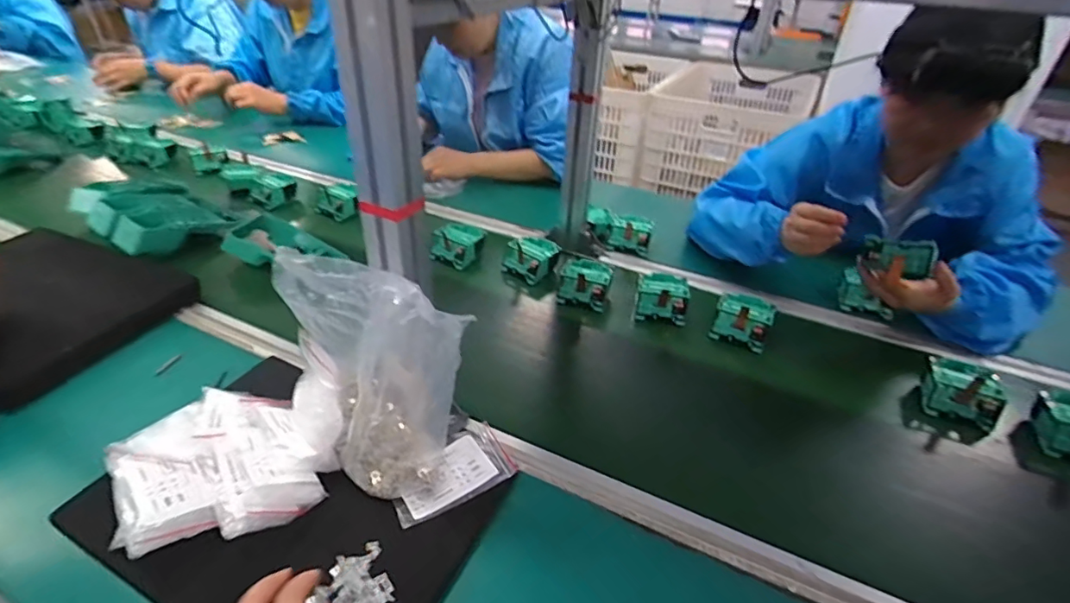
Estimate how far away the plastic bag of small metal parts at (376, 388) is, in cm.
46.9
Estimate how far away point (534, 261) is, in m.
0.84
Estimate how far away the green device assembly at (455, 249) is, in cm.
88.8
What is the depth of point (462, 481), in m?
0.52
